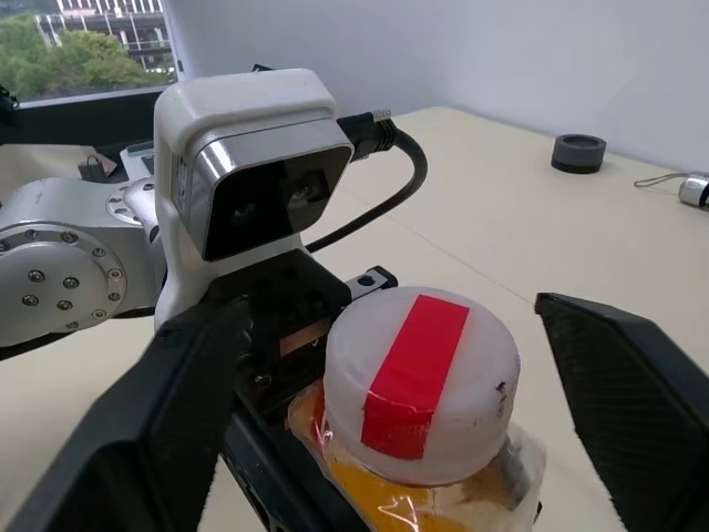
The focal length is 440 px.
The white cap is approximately 39 millimetres in width.
